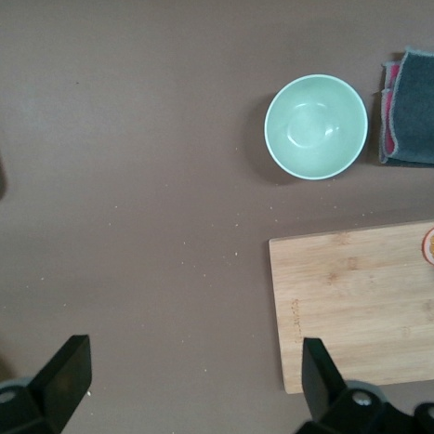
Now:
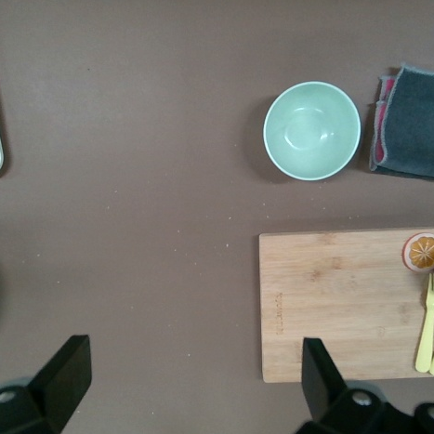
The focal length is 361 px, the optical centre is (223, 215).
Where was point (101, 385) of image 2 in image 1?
[118, 407]
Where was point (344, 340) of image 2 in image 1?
[367, 344]
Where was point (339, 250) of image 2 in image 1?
[355, 250]
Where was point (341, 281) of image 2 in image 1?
[359, 282]
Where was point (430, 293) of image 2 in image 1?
out of view
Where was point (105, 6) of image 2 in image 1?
[89, 16]
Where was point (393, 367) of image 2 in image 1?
[422, 368]
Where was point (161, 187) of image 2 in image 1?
[162, 198]
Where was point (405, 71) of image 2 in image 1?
[410, 55]
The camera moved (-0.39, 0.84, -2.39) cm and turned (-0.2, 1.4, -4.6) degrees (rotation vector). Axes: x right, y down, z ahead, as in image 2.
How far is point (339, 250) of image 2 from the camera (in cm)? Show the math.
Same point in image 1: (355, 250)
Lens distortion: small
Corrected for the turn = (355, 250) rotated by (0.2, -1.4, 4.6) degrees = (342, 258)
Shift in y = 258 - 250 = 8 px, too small to triangulate
Depth by eye ~ 51.3 cm
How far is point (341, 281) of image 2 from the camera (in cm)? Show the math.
Same point in image 1: (359, 282)
Lens distortion: small
Corrected for the turn = (359, 282) rotated by (0.2, -1.4, 4.6) degrees = (343, 290)
Shift in y = 290 - 281 = 9 px, too small to triangulate
Depth by eye ~ 52.2 cm
